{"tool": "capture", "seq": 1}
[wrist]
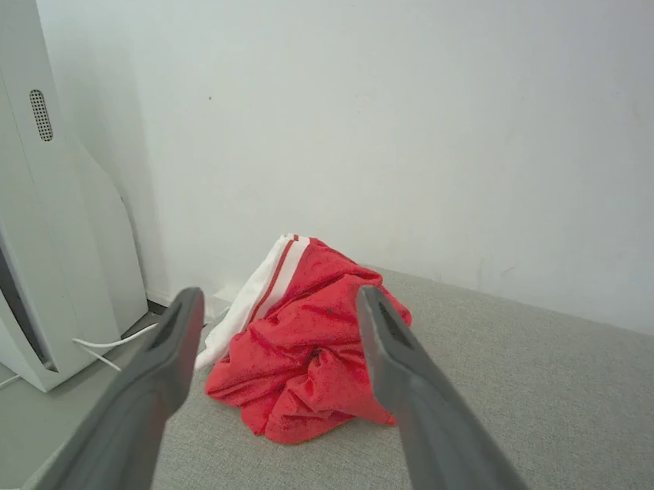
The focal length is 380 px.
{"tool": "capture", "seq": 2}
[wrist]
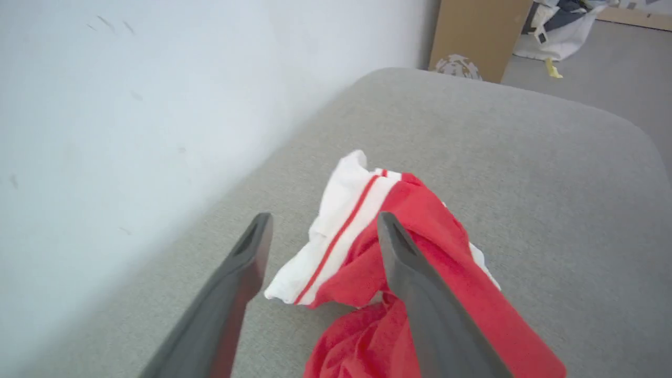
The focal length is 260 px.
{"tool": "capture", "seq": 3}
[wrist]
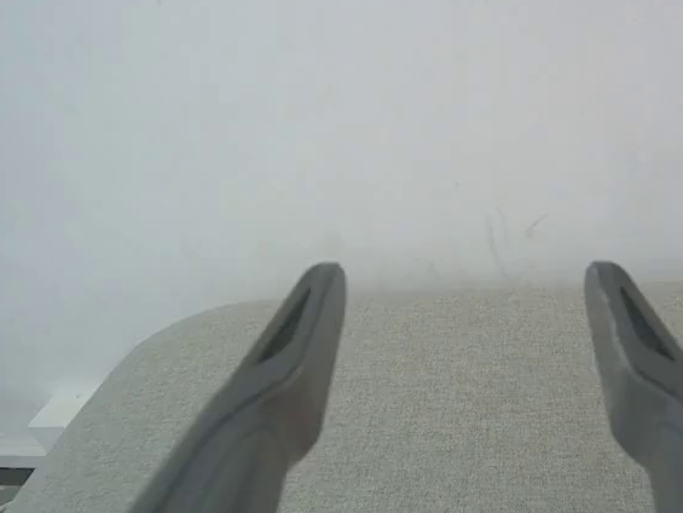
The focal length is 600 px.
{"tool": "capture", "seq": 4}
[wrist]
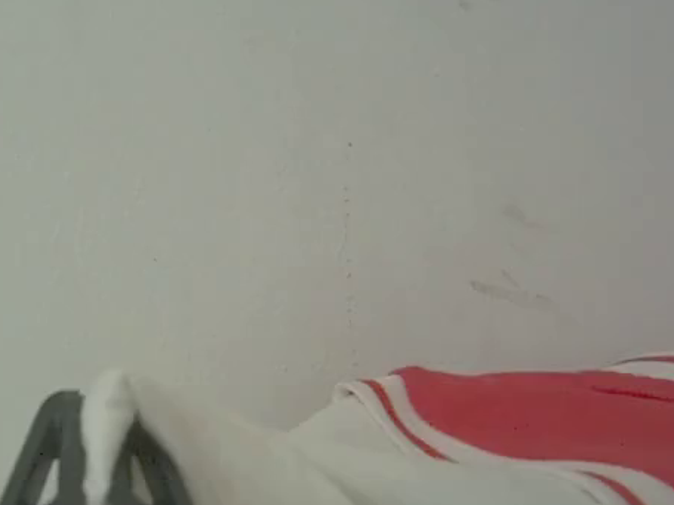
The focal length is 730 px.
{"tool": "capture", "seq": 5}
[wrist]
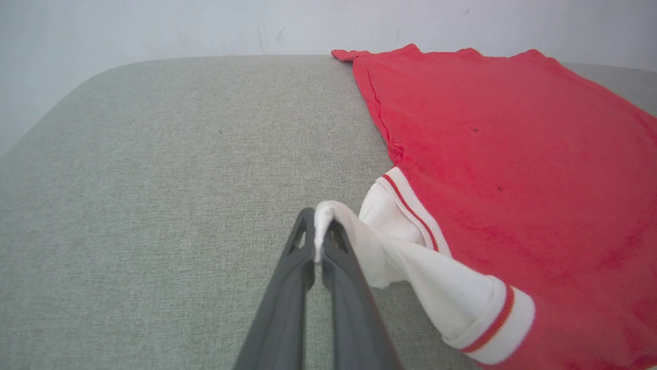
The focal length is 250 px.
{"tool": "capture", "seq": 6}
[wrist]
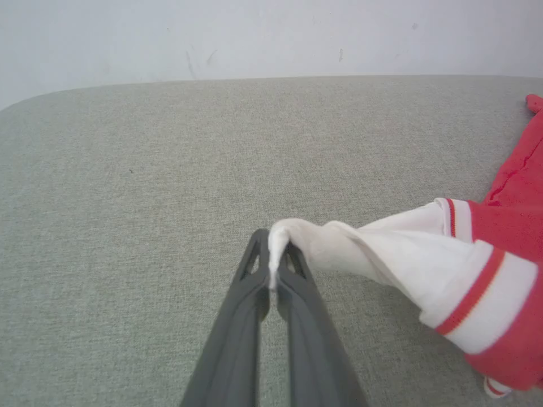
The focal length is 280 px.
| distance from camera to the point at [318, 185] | 20.9 centimetres |
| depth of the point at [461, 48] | 50.6 centimetres |
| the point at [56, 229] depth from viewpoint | 19.2 centimetres |
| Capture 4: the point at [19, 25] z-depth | 18.5 centimetres |
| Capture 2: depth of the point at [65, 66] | 23.2 centimetres |
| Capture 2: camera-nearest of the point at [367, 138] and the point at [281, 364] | the point at [281, 364] |
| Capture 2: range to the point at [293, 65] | 45.3 centimetres |
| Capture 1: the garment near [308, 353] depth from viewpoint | 28.0 centimetres |
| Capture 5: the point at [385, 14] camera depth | 47.1 centimetres |
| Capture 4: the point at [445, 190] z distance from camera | 24.1 centimetres |
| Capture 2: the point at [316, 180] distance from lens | 34.3 centimetres |
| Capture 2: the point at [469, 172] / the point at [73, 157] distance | 44.9 centimetres |
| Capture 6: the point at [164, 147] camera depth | 25.2 centimetres |
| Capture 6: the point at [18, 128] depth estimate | 30.5 centimetres |
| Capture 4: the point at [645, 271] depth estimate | 27.4 centimetres |
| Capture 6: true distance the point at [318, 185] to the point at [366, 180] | 3.8 centimetres |
